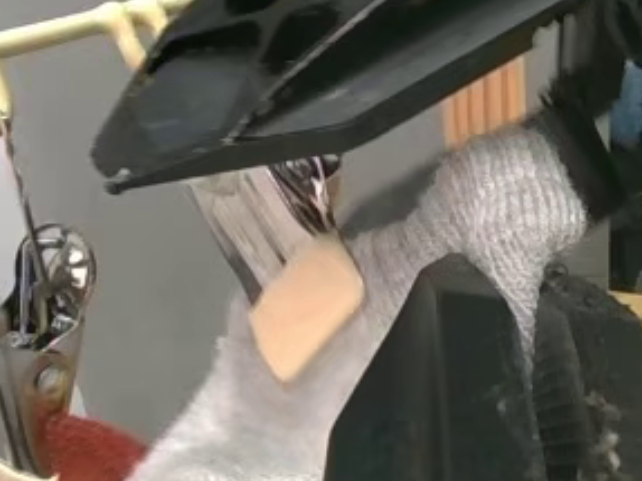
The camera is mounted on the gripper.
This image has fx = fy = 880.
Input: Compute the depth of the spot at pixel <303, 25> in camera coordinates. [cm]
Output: 10.5 cm.
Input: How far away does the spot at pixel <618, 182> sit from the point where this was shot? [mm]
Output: 117 mm.
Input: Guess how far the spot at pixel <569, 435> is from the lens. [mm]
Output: 69 mm.
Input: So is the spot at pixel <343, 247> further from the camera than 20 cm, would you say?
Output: No.
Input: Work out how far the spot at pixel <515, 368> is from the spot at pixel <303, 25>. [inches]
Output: 2.0 in.
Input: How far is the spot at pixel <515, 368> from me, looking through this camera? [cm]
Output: 7.3 cm.
